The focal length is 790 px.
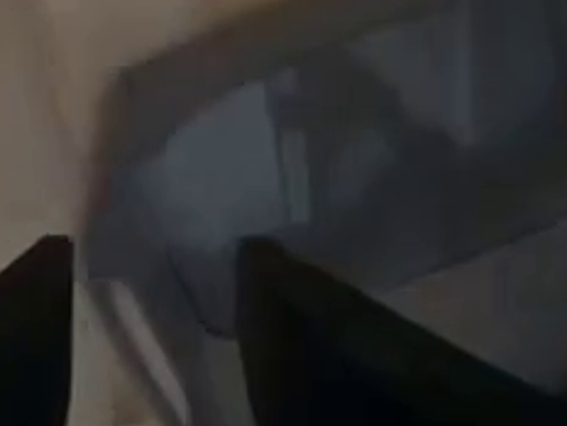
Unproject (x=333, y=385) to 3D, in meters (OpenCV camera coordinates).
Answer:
(0.004, 0.016, 0.080)

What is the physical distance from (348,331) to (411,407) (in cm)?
1.5

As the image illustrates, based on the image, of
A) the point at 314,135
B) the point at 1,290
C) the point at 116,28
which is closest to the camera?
the point at 1,290

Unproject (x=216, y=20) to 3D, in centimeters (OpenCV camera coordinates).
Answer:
(-2.2, -6.2, 25.3)

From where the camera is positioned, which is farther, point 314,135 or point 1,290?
point 314,135

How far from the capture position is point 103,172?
0.857 ft

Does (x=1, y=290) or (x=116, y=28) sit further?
(x=116, y=28)

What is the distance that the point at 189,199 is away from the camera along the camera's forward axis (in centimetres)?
26.9

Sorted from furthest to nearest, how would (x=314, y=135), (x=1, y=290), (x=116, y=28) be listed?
(x=314, y=135) > (x=116, y=28) > (x=1, y=290)

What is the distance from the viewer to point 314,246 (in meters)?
0.298

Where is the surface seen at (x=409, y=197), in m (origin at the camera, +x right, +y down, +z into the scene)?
(0.043, -0.006, 0.301)

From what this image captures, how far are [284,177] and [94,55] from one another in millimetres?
78

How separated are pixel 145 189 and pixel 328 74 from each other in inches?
2.78

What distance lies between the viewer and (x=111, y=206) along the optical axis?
0.264m

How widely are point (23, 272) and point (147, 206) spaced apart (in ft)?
0.581

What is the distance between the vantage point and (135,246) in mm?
271

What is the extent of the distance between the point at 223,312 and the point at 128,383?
53mm

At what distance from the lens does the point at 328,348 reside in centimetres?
8.0

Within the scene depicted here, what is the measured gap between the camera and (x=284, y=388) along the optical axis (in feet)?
0.300

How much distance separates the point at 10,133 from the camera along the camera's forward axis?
247 millimetres

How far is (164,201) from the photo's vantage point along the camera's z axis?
0.266 m

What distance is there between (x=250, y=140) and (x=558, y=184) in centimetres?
12.1
